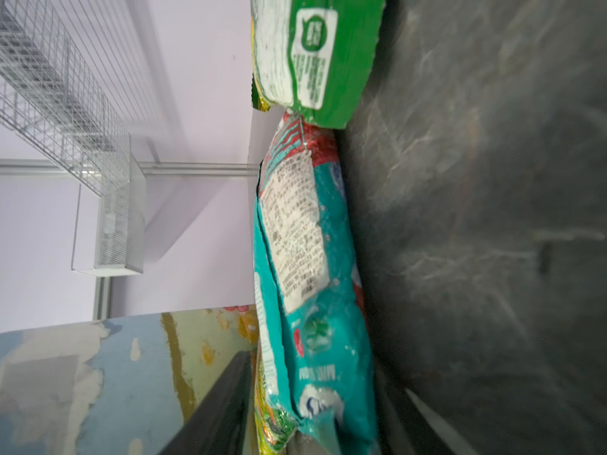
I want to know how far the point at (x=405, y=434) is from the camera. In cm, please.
5.9 centimeters

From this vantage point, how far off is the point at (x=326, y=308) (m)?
0.085 meters

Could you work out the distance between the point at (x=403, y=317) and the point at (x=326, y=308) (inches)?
1.0 inches

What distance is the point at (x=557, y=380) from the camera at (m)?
0.044 meters

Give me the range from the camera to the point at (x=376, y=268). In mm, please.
96 millimeters

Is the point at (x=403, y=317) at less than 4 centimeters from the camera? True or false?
False

